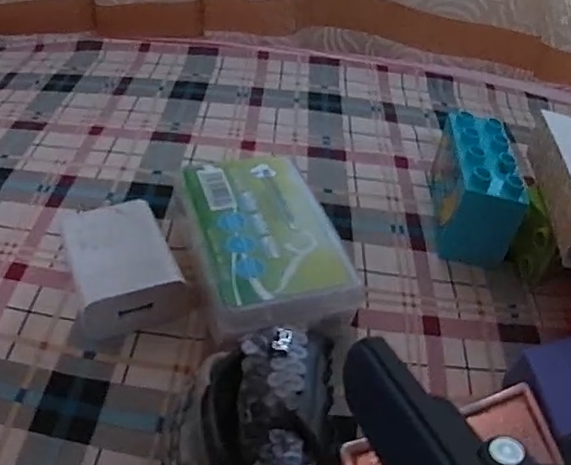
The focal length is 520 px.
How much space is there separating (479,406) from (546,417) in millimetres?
29

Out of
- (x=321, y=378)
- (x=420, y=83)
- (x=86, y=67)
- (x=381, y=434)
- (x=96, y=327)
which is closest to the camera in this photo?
(x=381, y=434)

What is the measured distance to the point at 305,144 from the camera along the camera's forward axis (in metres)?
0.278

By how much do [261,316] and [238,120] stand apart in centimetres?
15.6

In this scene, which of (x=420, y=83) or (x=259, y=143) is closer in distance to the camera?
(x=259, y=143)

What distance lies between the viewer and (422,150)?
0.289m

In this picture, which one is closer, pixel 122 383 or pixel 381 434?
pixel 381 434

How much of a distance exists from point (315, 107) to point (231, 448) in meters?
0.226

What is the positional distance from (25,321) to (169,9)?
267 millimetres

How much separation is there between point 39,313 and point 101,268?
33mm

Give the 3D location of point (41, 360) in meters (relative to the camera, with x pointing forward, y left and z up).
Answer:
(0.161, 0.082, -0.046)

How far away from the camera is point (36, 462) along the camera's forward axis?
0.135m

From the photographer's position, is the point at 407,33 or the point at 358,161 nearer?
the point at 358,161

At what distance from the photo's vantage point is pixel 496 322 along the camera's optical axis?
0.204 metres

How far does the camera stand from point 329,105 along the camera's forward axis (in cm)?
31.3

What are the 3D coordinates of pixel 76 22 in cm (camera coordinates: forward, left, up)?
(35.6, 15.6, 16.5)

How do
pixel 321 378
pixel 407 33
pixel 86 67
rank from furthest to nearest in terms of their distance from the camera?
pixel 407 33, pixel 86 67, pixel 321 378

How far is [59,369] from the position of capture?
0.160m

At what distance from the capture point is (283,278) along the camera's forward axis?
0.556 ft

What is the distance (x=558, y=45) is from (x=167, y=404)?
40.1 cm

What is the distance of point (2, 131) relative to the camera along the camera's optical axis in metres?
0.256

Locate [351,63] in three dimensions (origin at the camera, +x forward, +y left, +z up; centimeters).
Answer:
(35.4, -5.1, 11.7)

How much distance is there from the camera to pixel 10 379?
0.153 m
